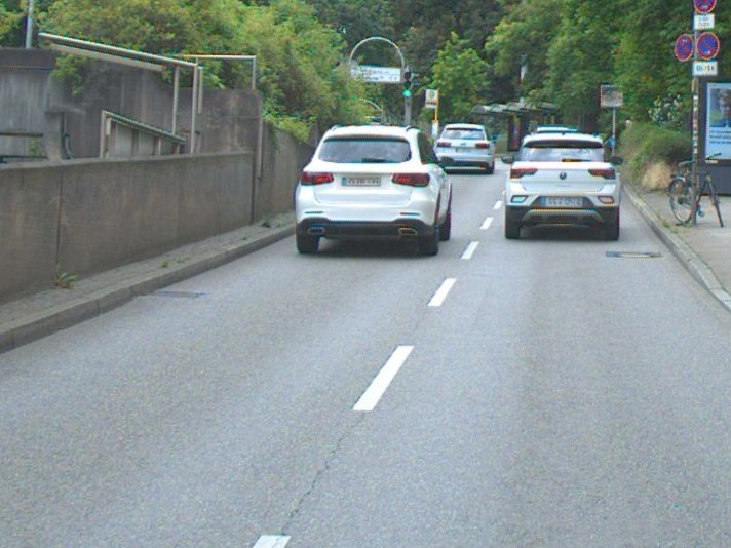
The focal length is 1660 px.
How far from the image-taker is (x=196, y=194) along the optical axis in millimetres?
20782

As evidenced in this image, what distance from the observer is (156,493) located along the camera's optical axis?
7.51 m

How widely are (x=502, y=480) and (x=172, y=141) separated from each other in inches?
534

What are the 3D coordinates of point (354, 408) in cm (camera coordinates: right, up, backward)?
(-5, -75, -982)

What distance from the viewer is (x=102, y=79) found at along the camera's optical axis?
2561cm

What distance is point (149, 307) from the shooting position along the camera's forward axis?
15395 mm

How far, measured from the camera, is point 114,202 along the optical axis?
16.9 m

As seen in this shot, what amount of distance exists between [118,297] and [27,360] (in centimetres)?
334

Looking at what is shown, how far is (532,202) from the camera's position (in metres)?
24.2

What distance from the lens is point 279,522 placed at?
6934 mm

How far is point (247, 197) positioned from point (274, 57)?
23.7ft

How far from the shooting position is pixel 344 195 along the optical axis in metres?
20.9

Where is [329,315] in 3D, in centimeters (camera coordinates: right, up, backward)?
(-31, -34, -1479)

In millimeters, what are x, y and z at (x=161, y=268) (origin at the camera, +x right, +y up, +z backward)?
(-2079, 65, -17670)

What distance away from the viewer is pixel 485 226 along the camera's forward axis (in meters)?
28.0

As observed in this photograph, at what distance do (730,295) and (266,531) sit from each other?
10122mm
